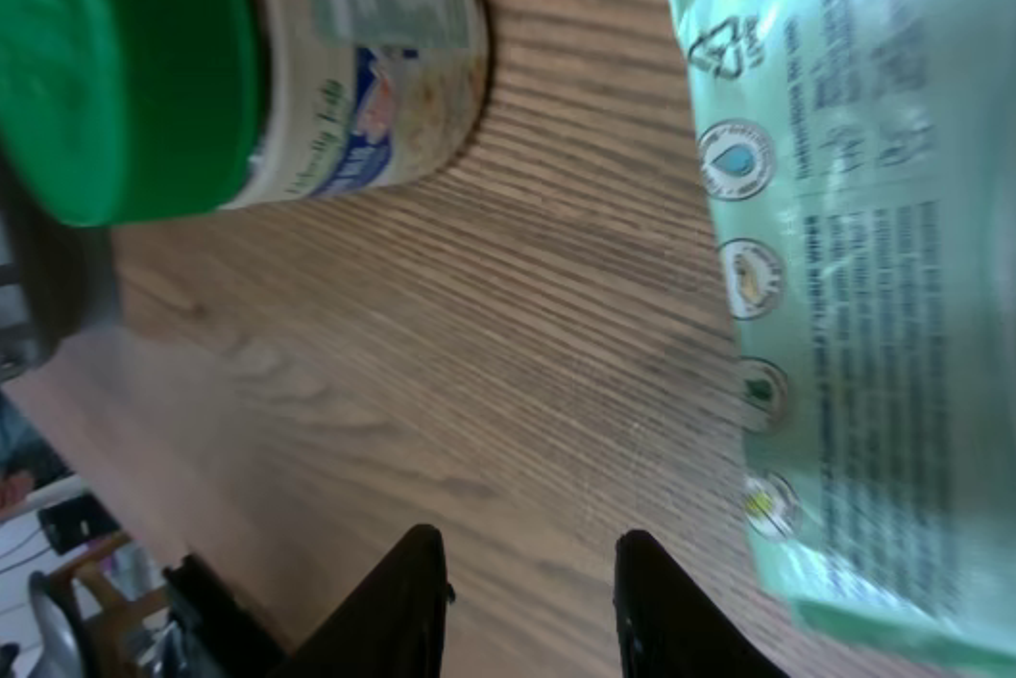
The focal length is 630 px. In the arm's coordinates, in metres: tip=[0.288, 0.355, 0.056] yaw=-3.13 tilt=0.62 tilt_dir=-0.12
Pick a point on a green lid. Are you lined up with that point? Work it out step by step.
Green lid: pixel (112, 66)
Where the gripper would land if lowered straight down: (700, 402)
Gap right in the image ~ -0.066 m
Gap up in the image ~ 0.070 m
Image right, in the arm's axes = (cos(yaw), sin(yaw)) = (cos(-3.13), sin(-3.13)) = (-1.000, -0.012)
Image up, in the arm's axes = (-sin(yaw), cos(yaw)) = (0.012, -1.000)
Move = gap right * image right + gap up * image up = -0.066 * (-1.000, -0.012) + 0.070 * (0.012, -1.000) = (0.067, -0.069) m
Target = tip + move = (0.288, 0.355) + (0.067, -0.069) = (0.355, 0.286) m
Distance to move = sqrt(0.067**2 + (-0.069)**2) = 0.096 m
Lined up (within 0.02 m)? 0.096 >= 0.02, so no
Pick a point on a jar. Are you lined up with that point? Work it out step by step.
Jar: pixel (189, 100)
Where the gripper would land if lowered straight down: (700, 402)
Gap right in the image ~ -0.064 m
Gap up in the image ~ 0.065 m
Image right, in the arm's axes = (cos(yaw), sin(yaw)) = (cos(-3.13), sin(-3.13)) = (-1.000, -0.012)
Image up, in the arm's axes = (-sin(yaw), cos(yaw)) = (0.012, -1.000)
Move = gap right * image right + gap up * image up = -0.064 * (-1.000, -0.012) + 0.065 * (0.012, -1.000) = (0.065, -0.064) m
Target = tip + move = (0.288, 0.355) + (0.065, -0.064) = (0.353, 0.291) m
Distance to move = sqrt(0.065**2 + (-0.064)**2) = 0.091 m
Lined up (within 0.02 m)? 0.091 >= 0.02, so no
